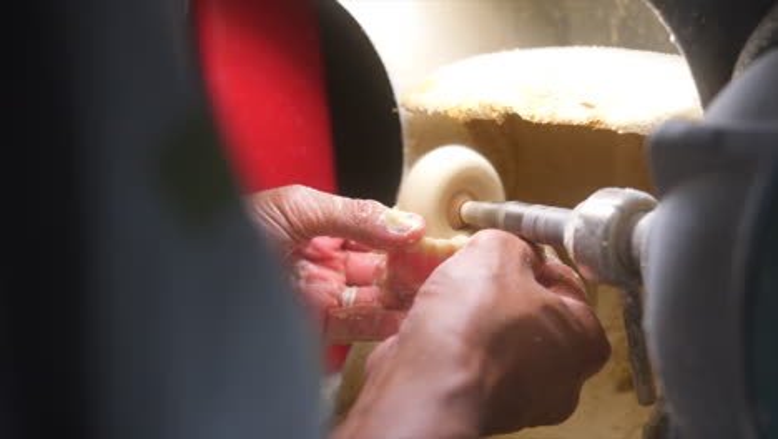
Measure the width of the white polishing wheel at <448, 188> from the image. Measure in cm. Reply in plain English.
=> The physical width of the white polishing wheel at <448, 188> comes out to 5.0 cm.
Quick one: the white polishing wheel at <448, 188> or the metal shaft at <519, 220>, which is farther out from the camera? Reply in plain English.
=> For the metal shaft at <519, 220> versus the white polishing wheel at <448, 188>, the deeper object is the white polishing wheel.
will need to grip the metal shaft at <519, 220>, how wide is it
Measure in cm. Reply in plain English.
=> The true width of the metal shaft at <519, 220> is 1.3 cm.
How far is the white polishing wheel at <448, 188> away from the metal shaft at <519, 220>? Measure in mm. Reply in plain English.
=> Going straight from the white polishing wheel at <448, 188> to the metal shaft at <519, 220> covers 99 mm.
